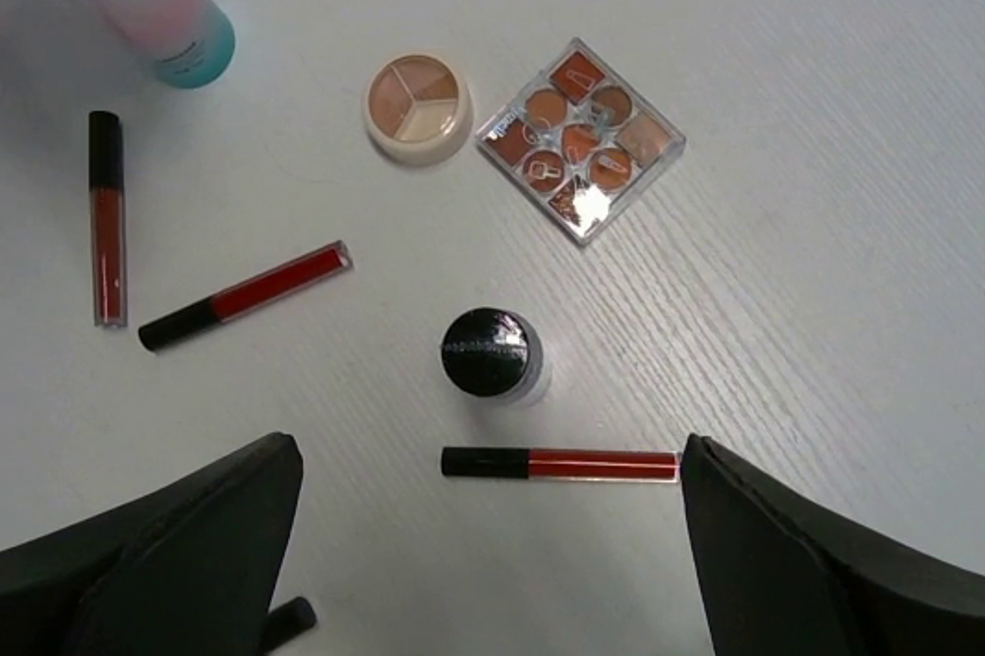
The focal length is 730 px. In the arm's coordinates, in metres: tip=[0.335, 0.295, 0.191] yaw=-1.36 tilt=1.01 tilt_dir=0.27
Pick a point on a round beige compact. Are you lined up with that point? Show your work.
Round beige compact: at (418, 111)
Spot straight below the gripper: (539, 459)
Gap right in the image ≈ -0.055 m
Gap up in the image ≈ 0.155 m
Image right, in the arm's axes = (cos(yaw), sin(yaw)) = (cos(-1.36), sin(-1.36)) = (0.209, -0.978)
Image up, in the arm's axes = (-sin(yaw), cos(yaw)) = (0.978, 0.209)
Move = gap right × image right + gap up × image up = -0.055 × (0.209, -0.978) + 0.155 × (0.978, 0.209) = (0.140, 0.086) m
New position = tip + move = (0.335, 0.295) + (0.140, 0.086) = (0.475, 0.381) m
Length of the move = √(0.140² + 0.086²) = 0.164 m
Lined up (within 0.02 m)? 0.164 ≥ 0.02, so no
